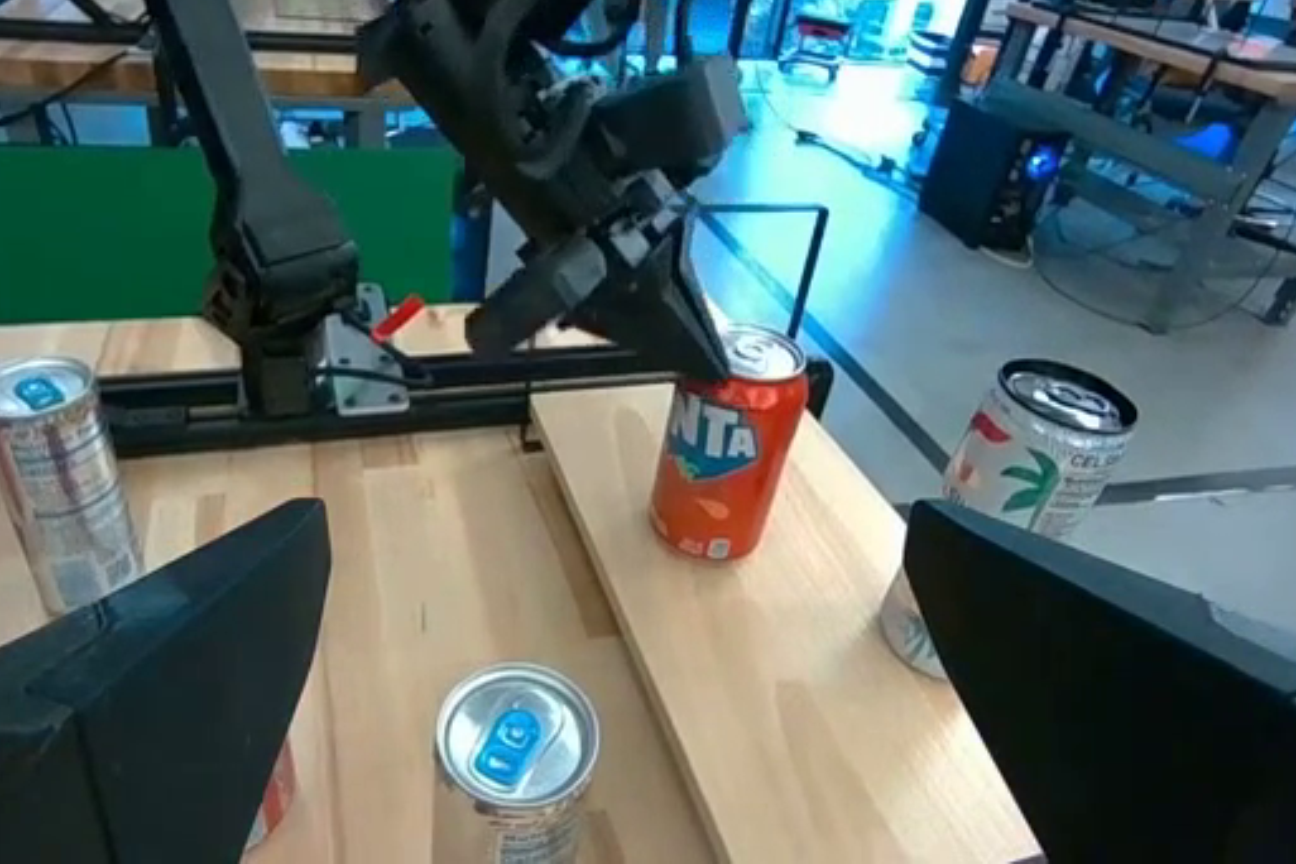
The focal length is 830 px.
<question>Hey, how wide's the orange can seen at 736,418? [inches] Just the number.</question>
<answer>2.5</answer>
